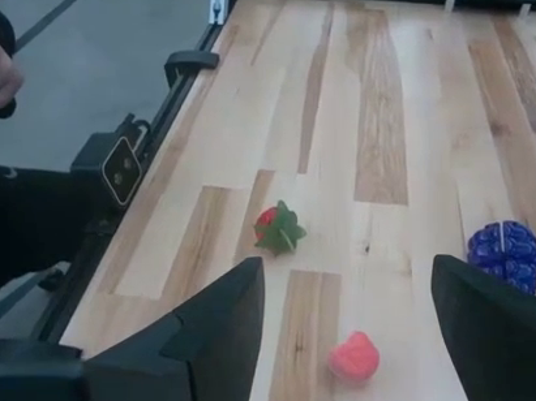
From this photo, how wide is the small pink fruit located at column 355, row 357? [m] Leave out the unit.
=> 0.027
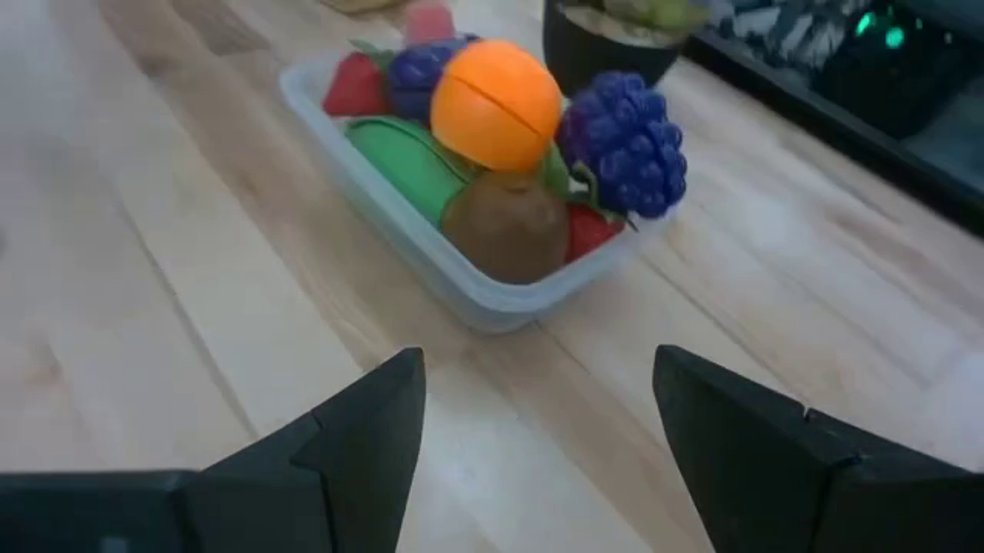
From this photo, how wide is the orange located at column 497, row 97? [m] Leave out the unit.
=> 0.049
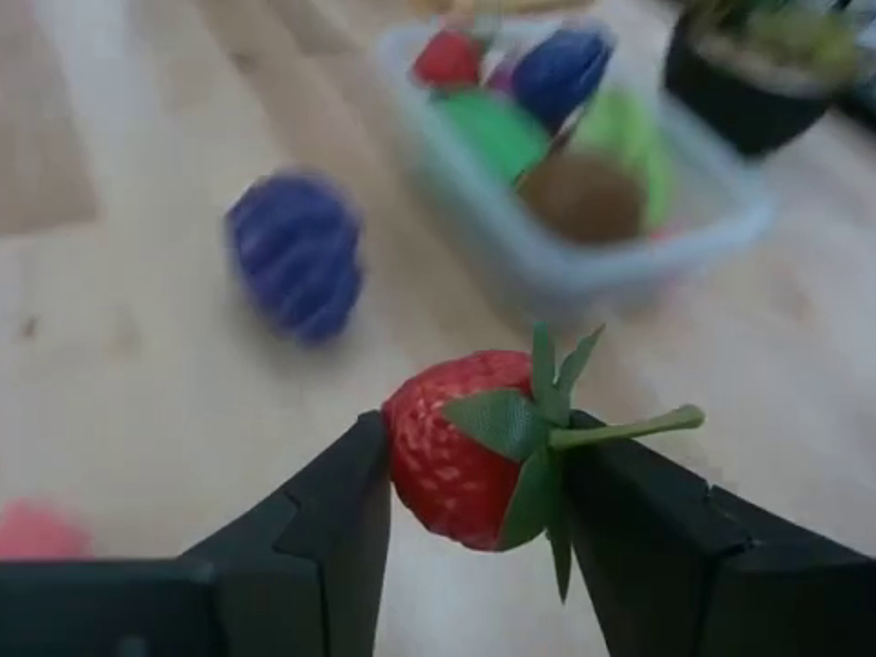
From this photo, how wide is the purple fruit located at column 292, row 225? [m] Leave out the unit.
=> 0.045
